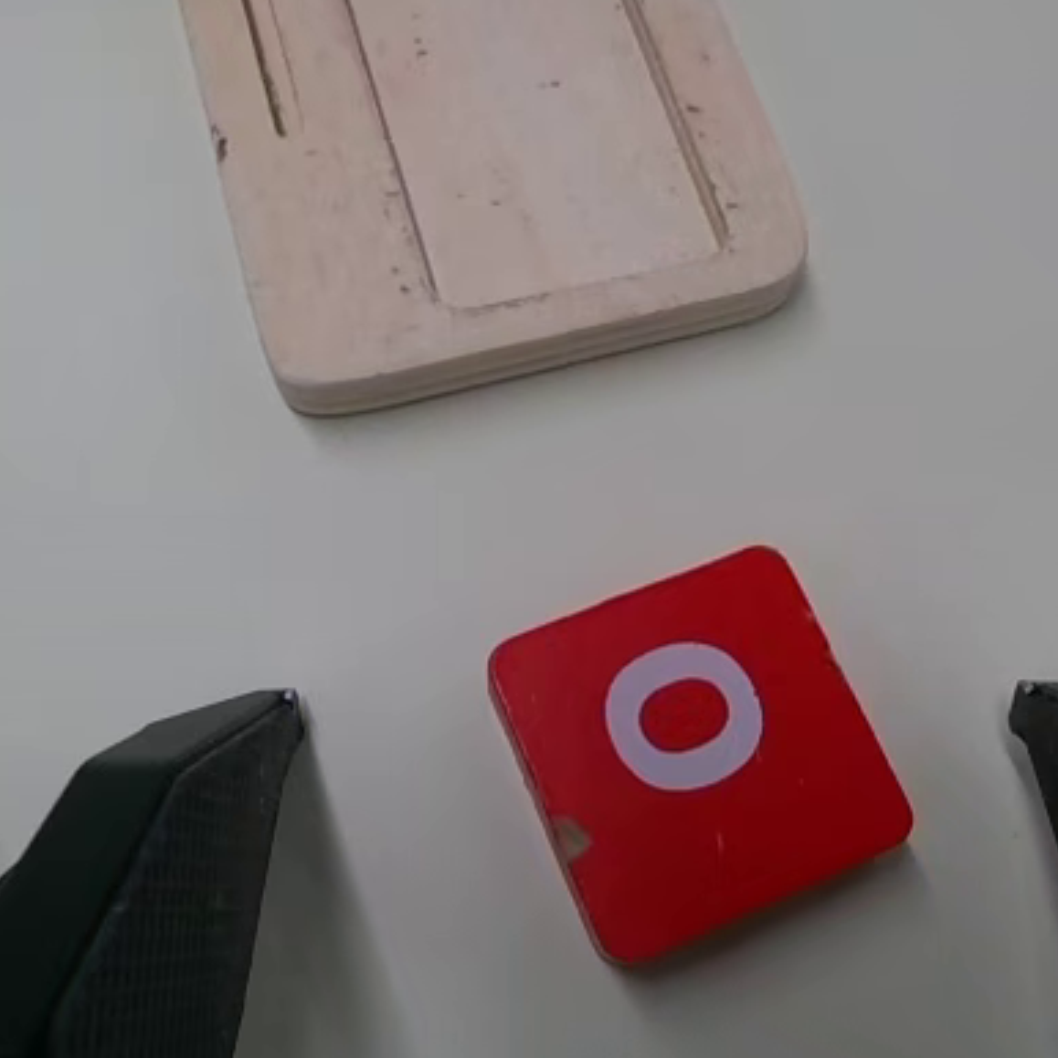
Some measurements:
The red letter block is roughly 1.2 inches across.
Relative to the camera, the wooden tray sits at a depth of 4.6 inches.
From where the picture was taken, the red letter block is about 3.7 inches away.
